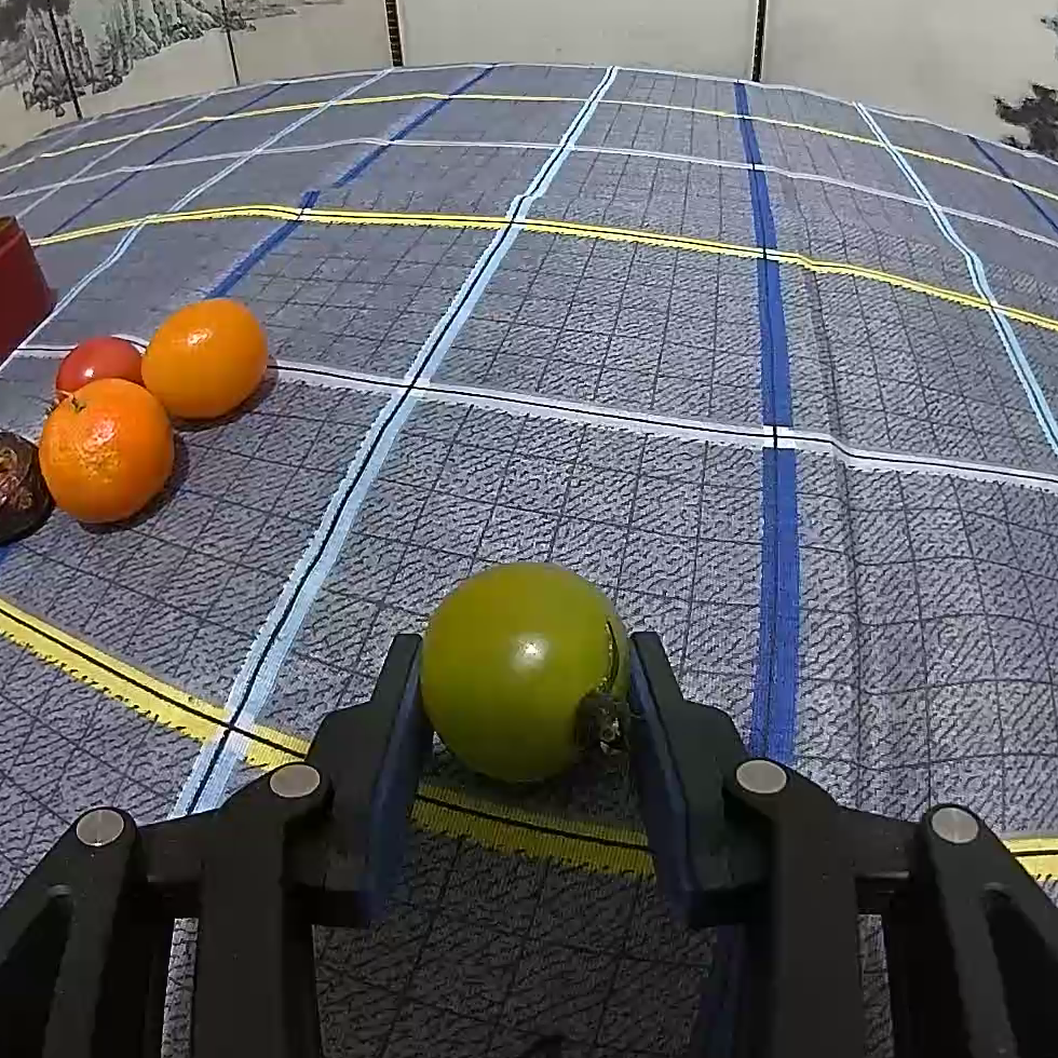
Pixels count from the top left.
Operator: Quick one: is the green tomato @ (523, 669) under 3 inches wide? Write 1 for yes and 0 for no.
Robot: 1
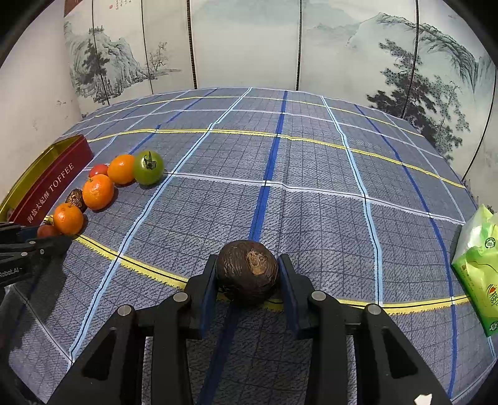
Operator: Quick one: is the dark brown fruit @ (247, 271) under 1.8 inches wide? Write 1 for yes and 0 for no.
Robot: 1
